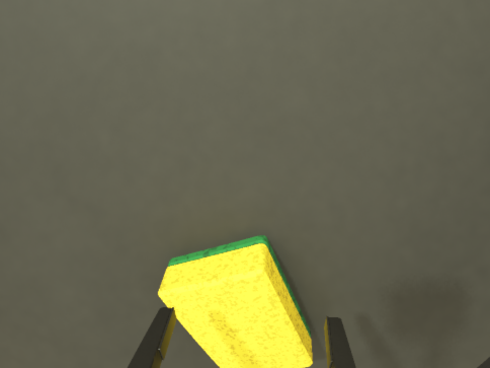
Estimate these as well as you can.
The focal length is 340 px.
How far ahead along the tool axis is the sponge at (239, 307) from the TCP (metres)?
Estimated 0.026 metres.

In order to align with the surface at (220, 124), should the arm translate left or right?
Left!

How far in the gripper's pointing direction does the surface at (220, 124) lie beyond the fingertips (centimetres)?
I'd say 5.1 centimetres.

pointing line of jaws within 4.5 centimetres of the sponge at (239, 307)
yes

